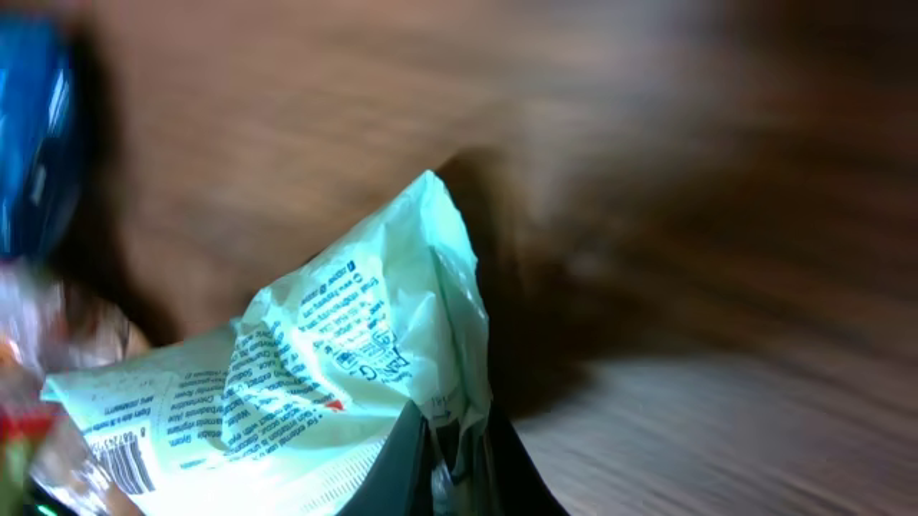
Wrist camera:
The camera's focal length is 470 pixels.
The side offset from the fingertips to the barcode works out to 77 mm to the left.
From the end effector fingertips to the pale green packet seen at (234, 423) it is 47 mm.
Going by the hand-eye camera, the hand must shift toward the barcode down.
